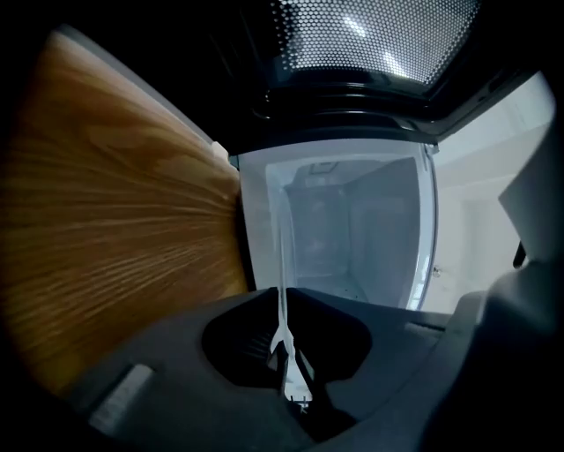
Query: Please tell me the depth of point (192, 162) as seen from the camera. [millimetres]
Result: 78 mm.
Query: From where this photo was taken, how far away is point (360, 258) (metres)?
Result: 0.305 m.
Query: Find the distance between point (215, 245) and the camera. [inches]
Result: 4.0 in.
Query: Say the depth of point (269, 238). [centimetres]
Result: 13.2 cm.
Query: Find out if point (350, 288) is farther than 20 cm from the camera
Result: Yes.
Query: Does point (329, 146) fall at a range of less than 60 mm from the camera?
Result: No.
